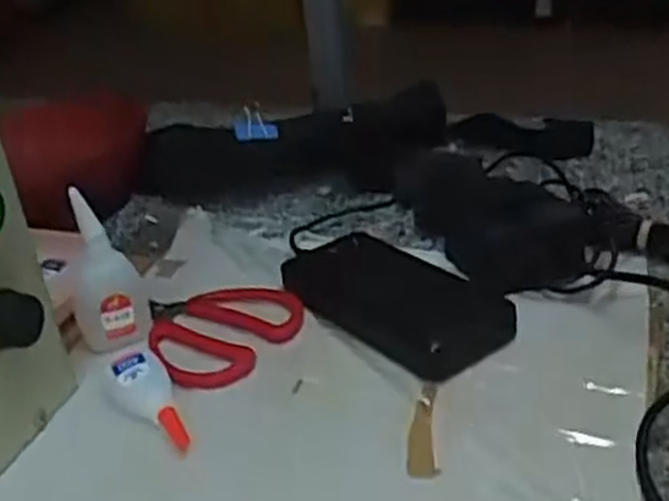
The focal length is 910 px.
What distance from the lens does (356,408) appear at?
513mm

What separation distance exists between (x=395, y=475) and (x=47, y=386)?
217 millimetres

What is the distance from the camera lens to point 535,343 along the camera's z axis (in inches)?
21.45

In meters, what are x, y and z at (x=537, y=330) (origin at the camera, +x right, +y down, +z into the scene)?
(0.125, 0.049, 0.560)

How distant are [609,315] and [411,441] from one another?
177mm

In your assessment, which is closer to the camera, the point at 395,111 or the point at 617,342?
the point at 617,342

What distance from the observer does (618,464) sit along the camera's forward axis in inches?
17.77

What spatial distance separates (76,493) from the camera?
482mm

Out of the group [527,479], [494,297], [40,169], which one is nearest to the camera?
[527,479]

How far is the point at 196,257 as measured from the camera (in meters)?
0.709

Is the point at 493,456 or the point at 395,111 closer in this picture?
the point at 493,456

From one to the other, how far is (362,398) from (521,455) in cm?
9.9

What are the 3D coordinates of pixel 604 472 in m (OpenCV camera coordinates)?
(0.134, 0.110, 0.449)

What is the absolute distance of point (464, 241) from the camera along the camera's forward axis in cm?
63.6

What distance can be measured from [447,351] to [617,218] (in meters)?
0.189

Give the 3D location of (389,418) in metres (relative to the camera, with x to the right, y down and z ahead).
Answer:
(0.030, 0.093, 0.503)

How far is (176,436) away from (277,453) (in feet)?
0.187

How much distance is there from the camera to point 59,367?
550mm

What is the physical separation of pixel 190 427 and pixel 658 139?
523 millimetres

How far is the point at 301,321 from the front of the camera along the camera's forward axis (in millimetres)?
590

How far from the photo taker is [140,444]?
50.3 cm

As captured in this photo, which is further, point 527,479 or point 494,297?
point 494,297

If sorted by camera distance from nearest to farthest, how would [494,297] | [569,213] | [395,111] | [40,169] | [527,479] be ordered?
1. [527,479]
2. [494,297]
3. [569,213]
4. [395,111]
5. [40,169]
